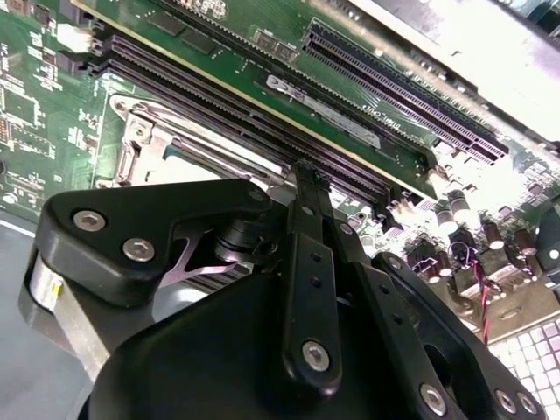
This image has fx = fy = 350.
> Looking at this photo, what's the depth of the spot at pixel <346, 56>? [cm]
around 12 cm
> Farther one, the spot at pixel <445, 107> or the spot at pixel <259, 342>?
the spot at pixel <445, 107>
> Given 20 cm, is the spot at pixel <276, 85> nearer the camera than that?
yes
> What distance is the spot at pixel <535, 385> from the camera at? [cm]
around 15 cm
